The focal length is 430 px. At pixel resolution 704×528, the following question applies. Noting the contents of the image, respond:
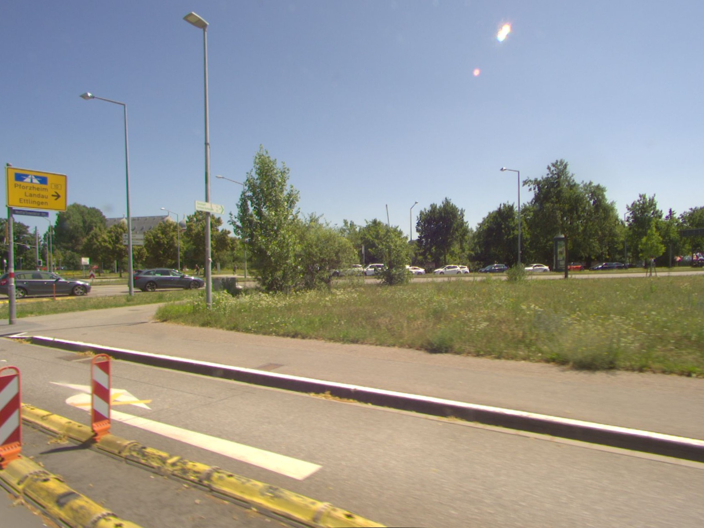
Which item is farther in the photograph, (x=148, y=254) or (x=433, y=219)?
(x=148, y=254)

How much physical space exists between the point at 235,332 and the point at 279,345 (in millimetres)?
2009

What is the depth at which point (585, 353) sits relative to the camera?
5.64 metres

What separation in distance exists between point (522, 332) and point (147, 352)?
6572mm

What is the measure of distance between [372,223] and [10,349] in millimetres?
60009

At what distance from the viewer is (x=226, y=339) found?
345 inches

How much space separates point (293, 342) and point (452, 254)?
6698 centimetres

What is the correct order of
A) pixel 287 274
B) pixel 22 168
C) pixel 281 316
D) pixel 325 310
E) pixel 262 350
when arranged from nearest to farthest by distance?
pixel 262 350
pixel 281 316
pixel 325 310
pixel 22 168
pixel 287 274

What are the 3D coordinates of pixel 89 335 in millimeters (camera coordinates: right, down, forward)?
(-5855, 1532, 9983)

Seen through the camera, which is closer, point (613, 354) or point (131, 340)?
point (613, 354)

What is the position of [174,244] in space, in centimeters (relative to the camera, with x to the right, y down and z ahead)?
(-2848, -291, 7116)

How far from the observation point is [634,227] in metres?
72.2

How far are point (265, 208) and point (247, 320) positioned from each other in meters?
10.2

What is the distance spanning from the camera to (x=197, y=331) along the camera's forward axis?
387 inches

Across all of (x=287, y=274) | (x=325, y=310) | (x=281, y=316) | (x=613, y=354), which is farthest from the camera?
(x=287, y=274)

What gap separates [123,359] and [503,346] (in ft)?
21.7

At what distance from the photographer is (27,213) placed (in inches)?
528

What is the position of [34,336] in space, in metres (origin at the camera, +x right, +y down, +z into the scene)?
(-7.25, 1.59, 10.26)

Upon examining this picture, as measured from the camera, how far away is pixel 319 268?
2184 cm

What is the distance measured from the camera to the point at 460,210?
64973mm

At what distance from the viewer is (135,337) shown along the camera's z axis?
9405mm

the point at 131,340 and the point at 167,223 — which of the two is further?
the point at 167,223

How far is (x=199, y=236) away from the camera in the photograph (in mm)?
64312
